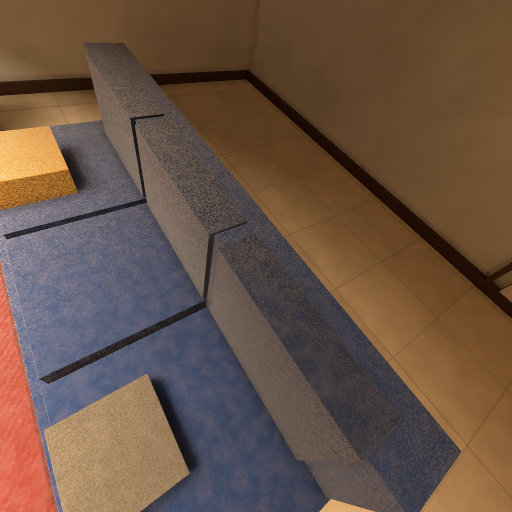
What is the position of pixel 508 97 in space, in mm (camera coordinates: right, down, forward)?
(1613, -1013, 1759)

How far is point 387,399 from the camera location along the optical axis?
2.134 feet

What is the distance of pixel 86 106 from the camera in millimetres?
2643

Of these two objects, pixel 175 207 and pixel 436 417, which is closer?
pixel 175 207

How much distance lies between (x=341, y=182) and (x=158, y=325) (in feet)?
7.568

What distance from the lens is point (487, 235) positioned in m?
2.116

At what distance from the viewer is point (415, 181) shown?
2.413m

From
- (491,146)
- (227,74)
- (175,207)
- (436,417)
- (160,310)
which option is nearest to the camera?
(175,207)

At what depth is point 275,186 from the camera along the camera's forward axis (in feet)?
8.218

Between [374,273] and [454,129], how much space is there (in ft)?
3.996

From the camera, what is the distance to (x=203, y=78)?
11.086 ft

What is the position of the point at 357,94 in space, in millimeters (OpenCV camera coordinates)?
(946, -1505, 2565)

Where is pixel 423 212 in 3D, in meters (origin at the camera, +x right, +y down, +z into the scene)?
(1.491, -0.387, 2.451)

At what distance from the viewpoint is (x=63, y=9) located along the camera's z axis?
232.6cm

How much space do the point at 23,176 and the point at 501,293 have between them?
3107 millimetres

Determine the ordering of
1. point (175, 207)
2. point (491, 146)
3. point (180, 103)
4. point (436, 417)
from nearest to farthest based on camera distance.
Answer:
point (175, 207)
point (436, 417)
point (491, 146)
point (180, 103)

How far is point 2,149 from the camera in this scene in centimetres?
122.9

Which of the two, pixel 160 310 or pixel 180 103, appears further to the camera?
pixel 180 103

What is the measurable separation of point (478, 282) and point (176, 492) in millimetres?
2543

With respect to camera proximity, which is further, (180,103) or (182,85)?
(182,85)

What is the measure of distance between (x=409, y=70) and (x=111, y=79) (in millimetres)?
2170

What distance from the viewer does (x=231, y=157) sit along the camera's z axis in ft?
8.621

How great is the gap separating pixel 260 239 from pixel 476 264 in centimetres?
227.4
